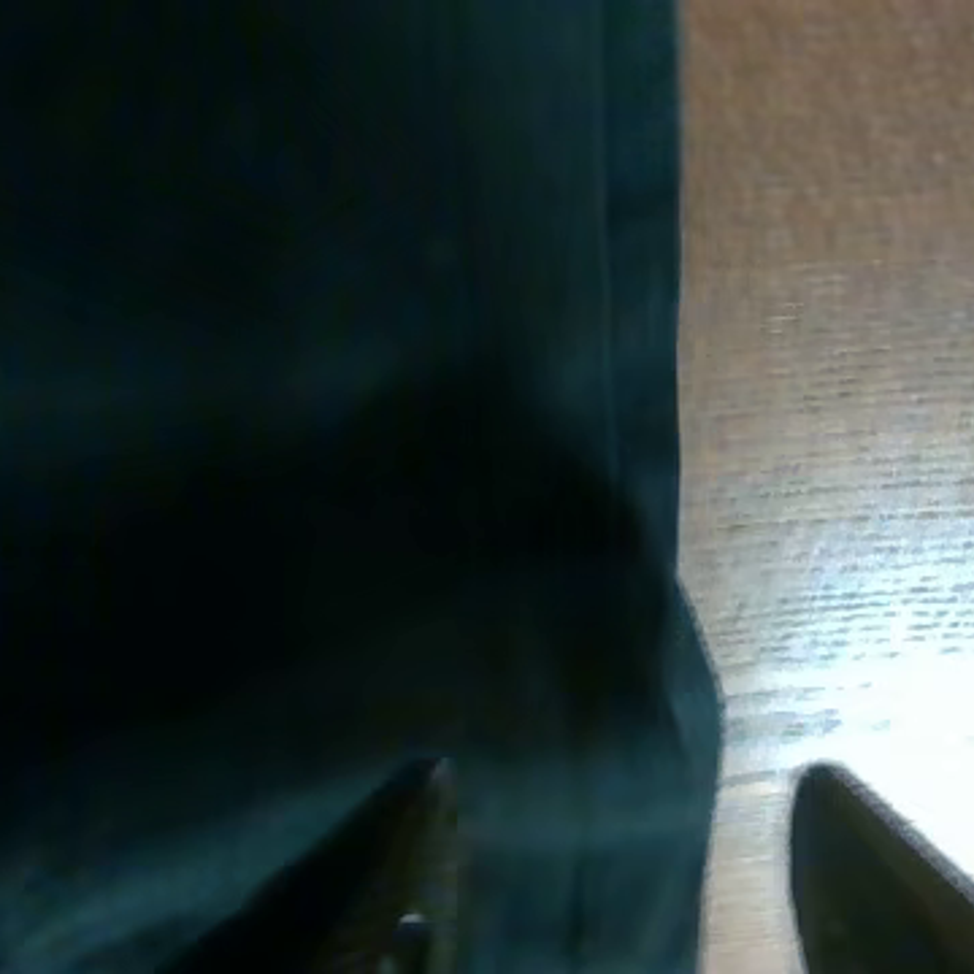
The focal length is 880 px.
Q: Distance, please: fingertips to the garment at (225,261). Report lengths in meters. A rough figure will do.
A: Estimated at 0.10 m.
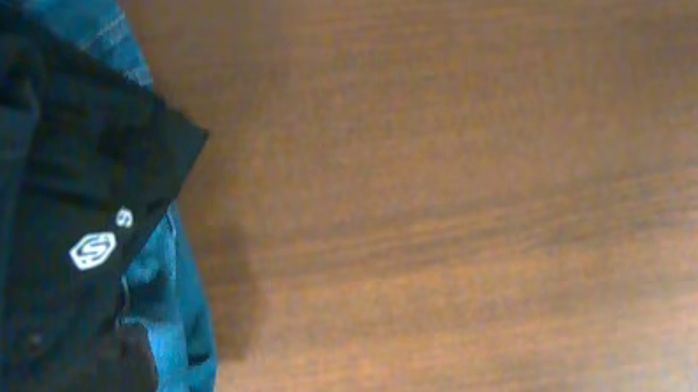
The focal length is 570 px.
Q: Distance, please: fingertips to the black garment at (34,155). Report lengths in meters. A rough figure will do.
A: Estimated at 0.26 m.
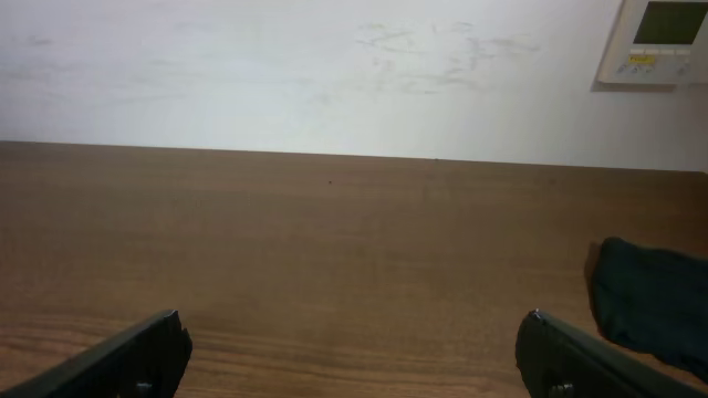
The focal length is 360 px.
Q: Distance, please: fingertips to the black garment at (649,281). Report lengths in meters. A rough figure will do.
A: Estimated at 0.39 m.
